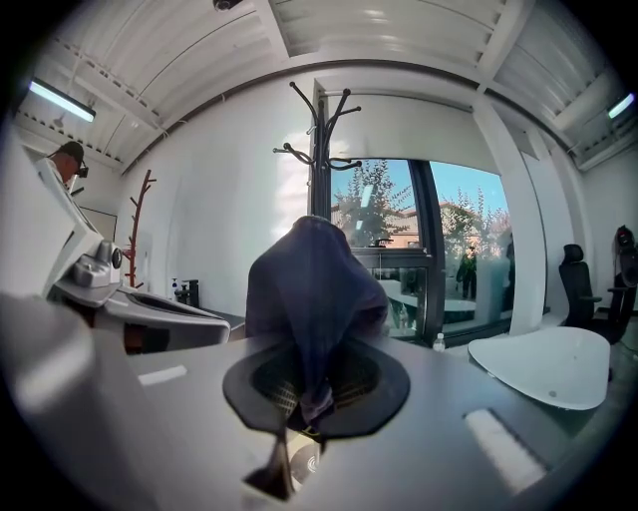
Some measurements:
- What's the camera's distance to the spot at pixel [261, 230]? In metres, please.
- 0.732 m
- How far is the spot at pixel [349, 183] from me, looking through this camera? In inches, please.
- 39.7 in
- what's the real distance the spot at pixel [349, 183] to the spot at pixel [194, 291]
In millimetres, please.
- 1231 mm
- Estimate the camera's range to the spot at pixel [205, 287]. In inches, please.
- 29.9 in
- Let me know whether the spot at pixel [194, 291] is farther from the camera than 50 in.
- no
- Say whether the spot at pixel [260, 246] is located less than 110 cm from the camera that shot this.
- yes
